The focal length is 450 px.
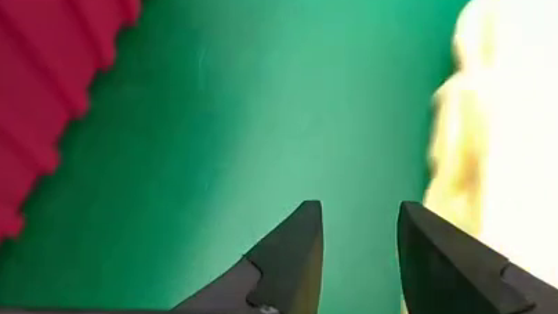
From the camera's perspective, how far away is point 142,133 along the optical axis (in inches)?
8.77

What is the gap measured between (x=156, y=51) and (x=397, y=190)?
0.476ft

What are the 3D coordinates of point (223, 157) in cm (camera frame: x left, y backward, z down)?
(2.7, -21.9, 0.0)

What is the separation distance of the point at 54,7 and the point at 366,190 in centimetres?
15.5

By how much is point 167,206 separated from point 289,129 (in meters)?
0.069

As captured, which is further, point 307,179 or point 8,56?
point 307,179

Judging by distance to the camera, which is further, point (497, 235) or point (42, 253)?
point (42, 253)

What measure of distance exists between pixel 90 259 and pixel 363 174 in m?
0.129

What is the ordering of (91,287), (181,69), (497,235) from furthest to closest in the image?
(181,69) → (91,287) → (497,235)

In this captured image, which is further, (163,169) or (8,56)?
(163,169)

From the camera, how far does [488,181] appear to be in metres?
0.162

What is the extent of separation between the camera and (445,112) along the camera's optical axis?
0.664 ft

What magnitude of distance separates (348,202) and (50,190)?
0.137 meters

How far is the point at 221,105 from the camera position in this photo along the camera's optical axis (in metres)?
0.230

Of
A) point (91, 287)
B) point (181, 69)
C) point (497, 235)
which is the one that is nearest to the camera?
point (497, 235)

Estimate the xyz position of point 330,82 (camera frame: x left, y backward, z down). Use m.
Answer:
(-0.028, -0.237, -0.040)

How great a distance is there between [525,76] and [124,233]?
0.185m

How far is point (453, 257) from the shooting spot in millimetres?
73

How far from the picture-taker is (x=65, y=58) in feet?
0.653

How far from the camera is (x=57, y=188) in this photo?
0.211m

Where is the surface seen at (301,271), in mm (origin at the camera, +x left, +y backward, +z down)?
(-4, -72, 18)

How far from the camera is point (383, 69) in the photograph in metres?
0.241

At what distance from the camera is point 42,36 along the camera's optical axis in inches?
7.04
